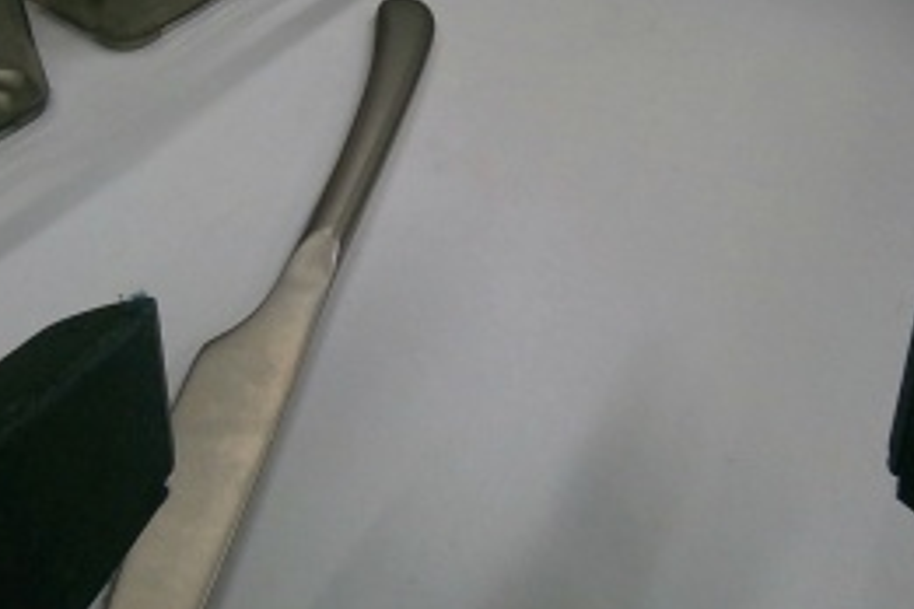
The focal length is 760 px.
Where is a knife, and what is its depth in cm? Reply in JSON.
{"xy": [243, 372], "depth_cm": 15.5}
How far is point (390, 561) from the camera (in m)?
0.138
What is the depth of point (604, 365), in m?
0.172
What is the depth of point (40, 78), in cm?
19.1
